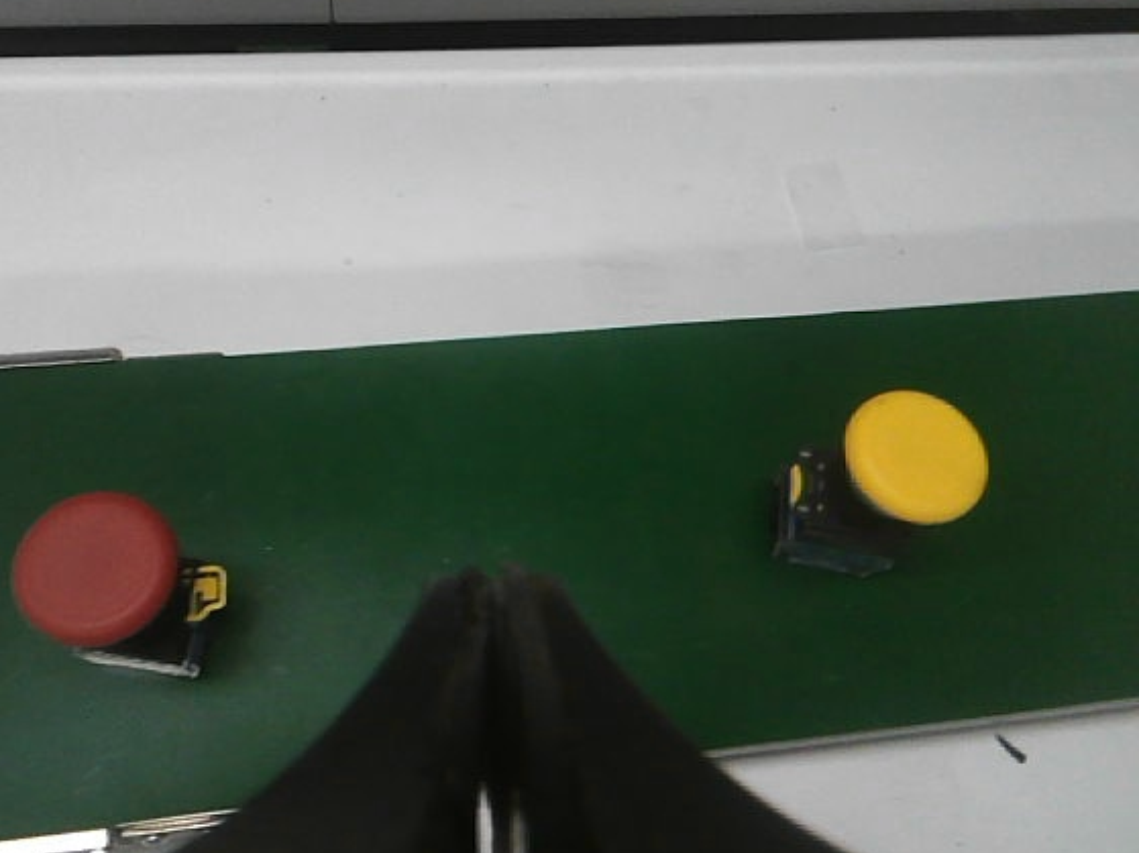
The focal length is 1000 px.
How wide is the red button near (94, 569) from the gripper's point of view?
Close to 4.1 cm.
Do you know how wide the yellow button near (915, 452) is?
My estimate is 4.0 cm.
